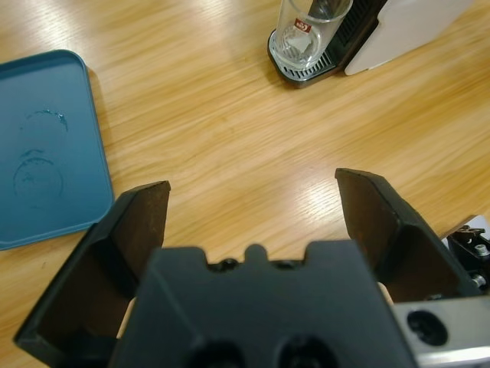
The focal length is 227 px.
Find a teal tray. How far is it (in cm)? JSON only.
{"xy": [46, 169], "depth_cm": 28.0}
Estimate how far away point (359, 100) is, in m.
0.336
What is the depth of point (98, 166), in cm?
28.6
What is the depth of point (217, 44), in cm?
32.3
